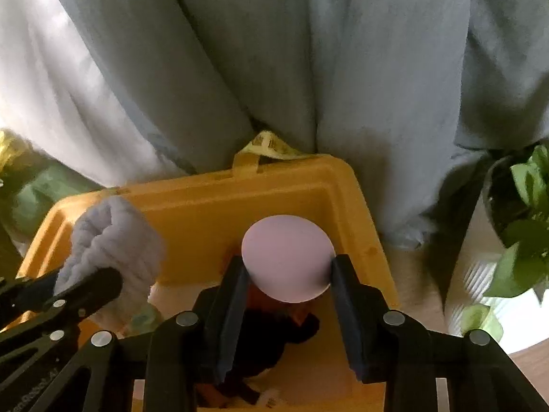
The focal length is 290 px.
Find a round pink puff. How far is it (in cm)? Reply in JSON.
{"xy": [287, 258], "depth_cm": 10.6}
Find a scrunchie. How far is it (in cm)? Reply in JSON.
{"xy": [113, 243], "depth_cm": 13.8}
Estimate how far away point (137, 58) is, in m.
0.17
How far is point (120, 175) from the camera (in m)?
0.27
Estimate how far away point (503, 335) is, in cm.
13.4
